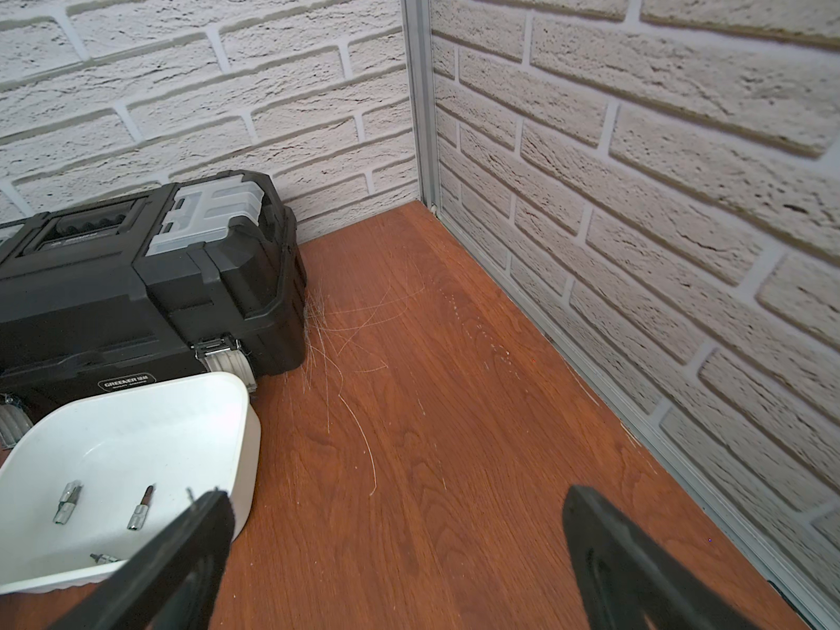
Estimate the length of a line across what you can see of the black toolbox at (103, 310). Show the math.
Physical span ≈ 22.1 cm
Opposite edges: (80, 206), (121, 388)
Span in pixels = sqrt((121 - 80)^2 + (388 - 206)^2) = 187 px
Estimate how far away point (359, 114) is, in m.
0.57
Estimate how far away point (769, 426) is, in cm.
26.9
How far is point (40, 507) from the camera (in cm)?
36.0
